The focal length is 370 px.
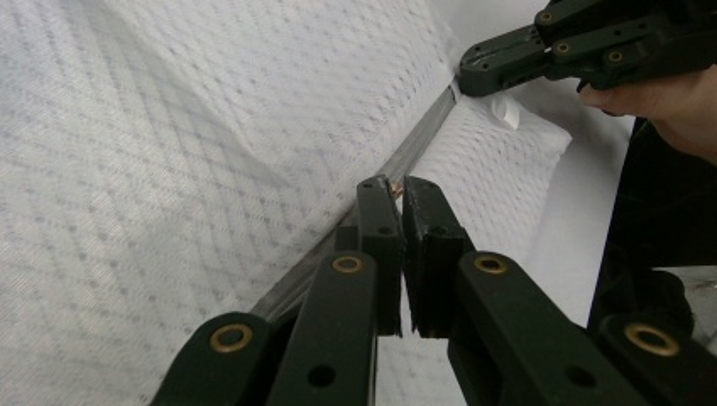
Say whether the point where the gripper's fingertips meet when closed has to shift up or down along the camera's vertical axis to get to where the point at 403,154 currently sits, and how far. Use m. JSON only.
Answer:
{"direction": "up", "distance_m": 0.024}

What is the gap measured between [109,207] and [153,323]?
3.5 centimetres

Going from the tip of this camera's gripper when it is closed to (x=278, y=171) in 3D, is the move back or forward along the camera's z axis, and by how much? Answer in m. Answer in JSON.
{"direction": "forward", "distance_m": 0.021}

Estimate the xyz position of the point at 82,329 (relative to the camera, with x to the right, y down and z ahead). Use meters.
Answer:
(-0.071, 0.032, 0.093)

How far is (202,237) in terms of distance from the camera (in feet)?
0.374

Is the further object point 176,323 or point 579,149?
point 579,149

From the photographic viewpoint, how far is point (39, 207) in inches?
3.71

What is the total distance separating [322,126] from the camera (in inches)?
5.80

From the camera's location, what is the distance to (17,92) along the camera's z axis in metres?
0.097

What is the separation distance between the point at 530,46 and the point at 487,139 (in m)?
0.050

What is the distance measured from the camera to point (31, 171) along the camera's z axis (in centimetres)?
9.5

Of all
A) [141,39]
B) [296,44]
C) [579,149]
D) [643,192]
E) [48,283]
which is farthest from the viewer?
[643,192]

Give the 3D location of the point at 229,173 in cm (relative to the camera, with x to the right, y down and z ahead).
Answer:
(-4.3, -1.0, 12.3)

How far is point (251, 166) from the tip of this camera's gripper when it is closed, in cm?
5.2

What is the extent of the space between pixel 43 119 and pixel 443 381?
0.505ft

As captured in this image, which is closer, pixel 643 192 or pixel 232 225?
pixel 232 225

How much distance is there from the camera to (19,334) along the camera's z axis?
3.43 inches

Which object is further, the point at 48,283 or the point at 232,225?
the point at 232,225

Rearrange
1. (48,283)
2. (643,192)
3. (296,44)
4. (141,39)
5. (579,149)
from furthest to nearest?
1. (643,192)
2. (579,149)
3. (296,44)
4. (141,39)
5. (48,283)

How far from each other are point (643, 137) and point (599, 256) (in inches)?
5.78

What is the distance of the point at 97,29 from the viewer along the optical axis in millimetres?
111

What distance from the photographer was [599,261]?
245 millimetres

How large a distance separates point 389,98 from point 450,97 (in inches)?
1.73

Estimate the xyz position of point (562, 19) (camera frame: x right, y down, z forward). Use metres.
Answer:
(0.099, -0.089, 0.176)

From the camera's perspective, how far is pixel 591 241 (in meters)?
0.244

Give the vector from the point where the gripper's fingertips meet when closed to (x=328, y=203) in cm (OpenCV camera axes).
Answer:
(-2.1, -0.2, 2.9)
